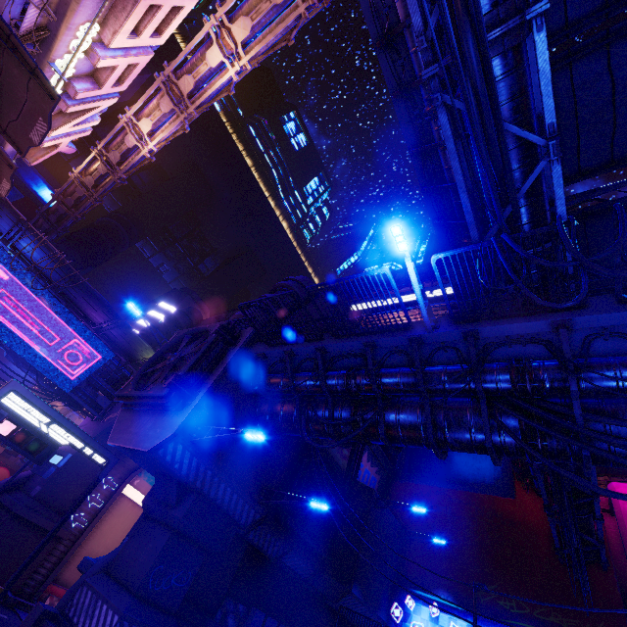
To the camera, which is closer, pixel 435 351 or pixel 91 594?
pixel 435 351

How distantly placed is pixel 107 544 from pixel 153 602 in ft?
71.1

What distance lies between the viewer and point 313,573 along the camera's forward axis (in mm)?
17219

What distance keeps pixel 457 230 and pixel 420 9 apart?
328 inches

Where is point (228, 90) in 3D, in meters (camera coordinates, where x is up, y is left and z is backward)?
(14.26, 5.42, -20.06)

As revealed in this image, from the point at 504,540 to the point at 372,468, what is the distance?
950cm

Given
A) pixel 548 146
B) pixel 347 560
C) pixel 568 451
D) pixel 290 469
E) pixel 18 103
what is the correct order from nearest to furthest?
pixel 548 146, pixel 568 451, pixel 18 103, pixel 290 469, pixel 347 560

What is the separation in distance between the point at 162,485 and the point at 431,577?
19447 mm

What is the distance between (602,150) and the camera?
10375mm

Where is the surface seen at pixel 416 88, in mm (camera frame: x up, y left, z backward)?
(7738, -3557, -10789)

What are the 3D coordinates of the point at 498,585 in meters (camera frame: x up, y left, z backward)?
(-16.52, -11.22, -19.05)

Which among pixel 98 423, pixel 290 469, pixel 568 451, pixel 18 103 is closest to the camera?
pixel 568 451

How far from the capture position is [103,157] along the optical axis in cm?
2581

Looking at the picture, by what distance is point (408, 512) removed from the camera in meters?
24.5

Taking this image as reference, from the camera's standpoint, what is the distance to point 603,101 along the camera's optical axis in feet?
31.7

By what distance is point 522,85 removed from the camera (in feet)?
22.1

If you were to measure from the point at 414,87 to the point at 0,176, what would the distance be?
55.2ft

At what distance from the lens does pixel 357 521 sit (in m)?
19.3

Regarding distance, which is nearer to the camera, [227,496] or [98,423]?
[227,496]

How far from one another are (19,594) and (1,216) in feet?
83.0

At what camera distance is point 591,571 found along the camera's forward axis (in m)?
17.7

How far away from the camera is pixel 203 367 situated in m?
12.4

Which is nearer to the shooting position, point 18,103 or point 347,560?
point 18,103
